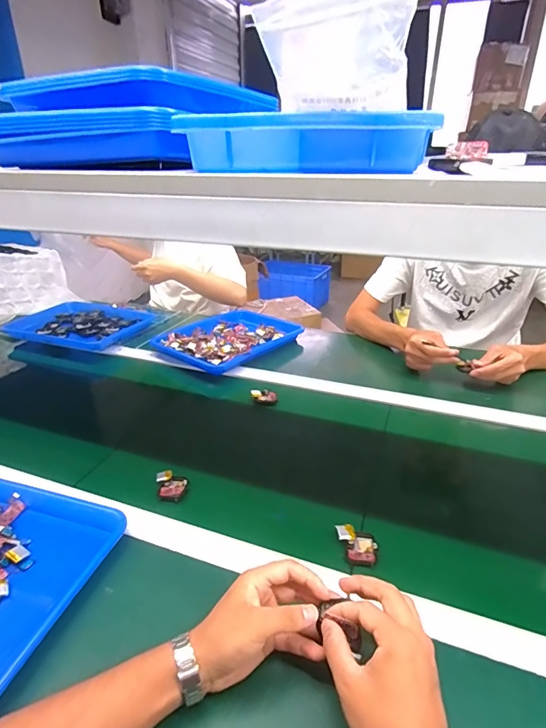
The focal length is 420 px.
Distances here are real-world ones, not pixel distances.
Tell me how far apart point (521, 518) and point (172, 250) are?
4.001 feet

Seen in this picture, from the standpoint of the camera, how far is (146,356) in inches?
39.68

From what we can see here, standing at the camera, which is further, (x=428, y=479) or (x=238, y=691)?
(x=428, y=479)

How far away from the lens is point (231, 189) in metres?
0.346

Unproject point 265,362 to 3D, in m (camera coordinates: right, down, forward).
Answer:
(-0.018, -0.004, 1.039)

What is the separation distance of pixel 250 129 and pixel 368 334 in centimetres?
74.4

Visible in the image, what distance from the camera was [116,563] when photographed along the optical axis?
48.8 cm

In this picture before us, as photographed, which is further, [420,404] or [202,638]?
[420,404]

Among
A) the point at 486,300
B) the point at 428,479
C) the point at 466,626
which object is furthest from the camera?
the point at 428,479

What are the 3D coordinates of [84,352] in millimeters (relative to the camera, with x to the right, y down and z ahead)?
(-461, -27, 1023)

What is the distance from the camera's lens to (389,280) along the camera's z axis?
1.086 metres

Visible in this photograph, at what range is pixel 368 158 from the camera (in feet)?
1.114

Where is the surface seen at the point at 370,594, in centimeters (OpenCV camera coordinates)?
(8.8, 20.7, 37.6)

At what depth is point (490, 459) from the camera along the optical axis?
1.065 m

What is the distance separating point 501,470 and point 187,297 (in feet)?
3.359

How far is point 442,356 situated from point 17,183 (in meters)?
0.744

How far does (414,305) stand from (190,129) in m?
0.883

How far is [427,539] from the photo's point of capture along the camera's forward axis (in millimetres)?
544

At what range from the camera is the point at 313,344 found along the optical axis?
3.519 ft

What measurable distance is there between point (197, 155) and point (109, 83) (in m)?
0.159

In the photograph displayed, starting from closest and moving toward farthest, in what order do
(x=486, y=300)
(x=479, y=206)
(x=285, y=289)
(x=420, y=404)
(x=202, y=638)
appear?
1. (x=479, y=206)
2. (x=202, y=638)
3. (x=420, y=404)
4. (x=486, y=300)
5. (x=285, y=289)

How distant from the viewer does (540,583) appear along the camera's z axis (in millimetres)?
489

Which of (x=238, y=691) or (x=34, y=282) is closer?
(x=238, y=691)
